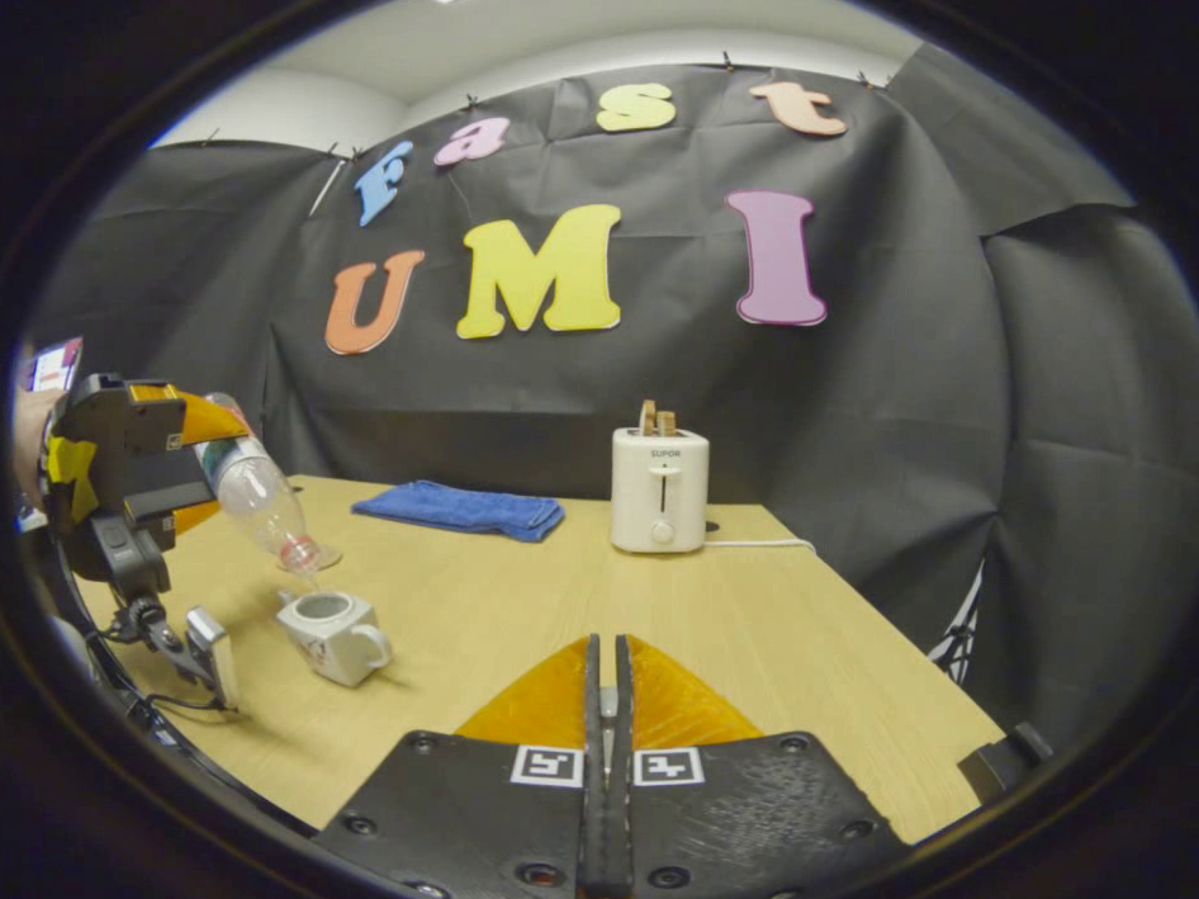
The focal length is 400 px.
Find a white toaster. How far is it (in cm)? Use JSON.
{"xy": [658, 490], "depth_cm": 50.6}
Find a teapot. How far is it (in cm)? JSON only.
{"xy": [332, 633], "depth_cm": 18.7}
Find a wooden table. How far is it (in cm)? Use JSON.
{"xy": [763, 629], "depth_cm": 31.9}
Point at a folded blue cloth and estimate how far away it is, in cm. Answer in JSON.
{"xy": [459, 509], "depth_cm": 63.6}
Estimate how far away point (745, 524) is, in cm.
64.9
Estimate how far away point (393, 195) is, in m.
0.802
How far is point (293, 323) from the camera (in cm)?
84.3
